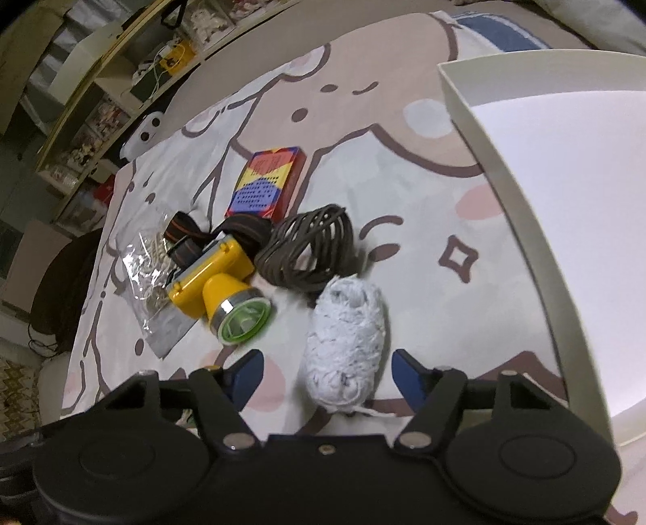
range the white fluffy yarn ball near (347, 343) to the spot at (194, 338): 167 mm
range the white open box near (545, 202) to the spot at (410, 151): 123 mm
range the spot at (294, 198) to the spot at (266, 27): 741 mm
range the spot at (144, 367) to the spot at (489, 366): 325 mm
estimated depth of the spot at (144, 367): 277 mm
camera-to-white fluffy yarn ball near (347, 343) distance: 163 mm
camera depth of the white open box near (545, 202): 165 mm
